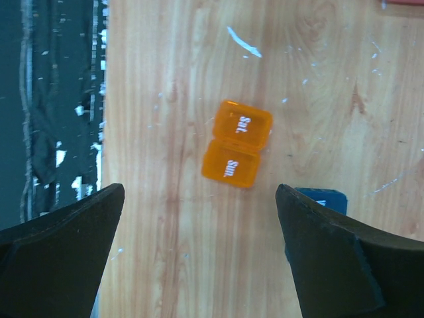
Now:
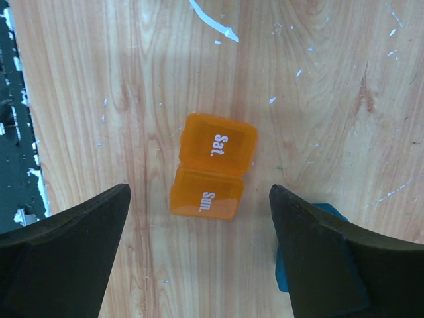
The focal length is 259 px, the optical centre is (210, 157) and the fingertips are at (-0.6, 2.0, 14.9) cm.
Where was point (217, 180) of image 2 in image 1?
[240, 152]
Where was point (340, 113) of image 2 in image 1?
[338, 113]
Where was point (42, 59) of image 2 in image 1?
[120, 63]
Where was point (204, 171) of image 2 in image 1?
[230, 144]
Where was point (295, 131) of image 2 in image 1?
[302, 126]
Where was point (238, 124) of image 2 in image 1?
[259, 111]
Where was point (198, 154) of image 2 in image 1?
[226, 131]
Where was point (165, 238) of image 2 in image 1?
[191, 211]
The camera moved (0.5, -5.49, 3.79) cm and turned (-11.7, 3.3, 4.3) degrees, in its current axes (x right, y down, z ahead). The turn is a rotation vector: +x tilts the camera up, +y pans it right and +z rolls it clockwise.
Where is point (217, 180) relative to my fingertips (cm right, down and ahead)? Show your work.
In image 1: (240, 152)
Lens distortion: small
Corrected for the turn = (240, 152) rotated by (11.7, -3.3, -4.3) degrees = (223, 97)
Disparity in y = 97 - 180 = -83 px
Pixels from centre = 97 - 157 = -60 px
Depth = (focal length × move down - pixels from centre × move ahead) / disparity = (259 × (-5.49) - (-60) × 3.79) / (-83) = (-1421.91 - (-227.4)) / (-83) = -1194.51 / (-83) = 14.4 cm
Right of the camera = (x - centre x) × depth / focal length = (217 - 210) × 14.4 / 259 = 0.4 cm
Down from the camera = (y - centre y) × depth / focal length = (180 - 157) × 14.4 / 259 = 1.3 cm
Offset = (right, down, depth) - fingertips = (0.4, 1.3, 14.4) - (-0.6, 2.0, 14.9) = (1.0, -0.7, -0.5) cm
Would the fingertips close on that exact spot? yes
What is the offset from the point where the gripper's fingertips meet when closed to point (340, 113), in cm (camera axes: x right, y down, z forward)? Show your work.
In image 1: (338, 113)
Lens distortion: small
Corrected for the turn = (338, 113) rotated by (11.7, -3.3, -4.3) degrees = (321, 48)
Disparity in y = 48 - 113 = -65 px
Pixels from centre = 48 - 157 = -109 px
Depth = (focal length × move down - pixels from centre × move ahead) / disparity = (259 × (-5.49) - (-109) × 3.79) / (-65) = (-1421.91 - (-413.11)) / (-65) = -1008.8 / (-65) = 15.5 cm
Right of the camera = (x - centre x) × depth / focal length = (340 - 210) × 15.5 / 259 = 7.8 cm
Down from the camera = (y - centre y) × depth / focal length = (113 - 157) × 15.5 / 259 = -2.6 cm
Offset = (right, down, depth) - fingertips = (7.8, -2.6, 15.5) - (-0.6, 2.0, 14.9) = (8.4, -4.6, 0.6) cm
Would the fingertips close on that exact spot? no
